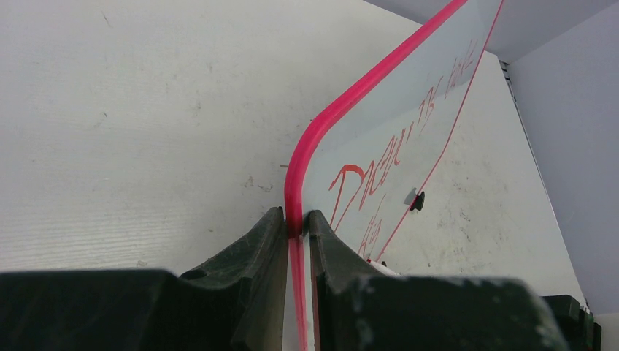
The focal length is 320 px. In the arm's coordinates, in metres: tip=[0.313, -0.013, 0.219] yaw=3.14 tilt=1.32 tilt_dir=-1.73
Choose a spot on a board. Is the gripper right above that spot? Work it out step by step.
Board: at (374, 140)
Where the gripper would land: (196, 263)
Offset right in the picture ≈ 0.046 m
Offset up in the picture ≈ 0.050 m
Picture right, in the arm's axes = (cos(yaw), sin(yaw)) = (cos(3.14), sin(3.14)) = (-1.000, 0.002)
Picture up, in the arm's axes = (-sin(yaw), cos(yaw)) = (-0.002, -1.000)
Move = offset right × picture right + offset up × picture up = 0.046 × (-1.000, 0.002) + 0.050 × (-0.002, -1.000) = (-0.046, -0.050) m
Target = tip + move = (0.313, -0.013) + (-0.046, -0.050) = (0.267, -0.063) m
Length of the move = √((-0.046)² + (-0.050)²) = 0.068 m
Lined up (within 0.02 m)? 0.068 ≥ 0.02, so no
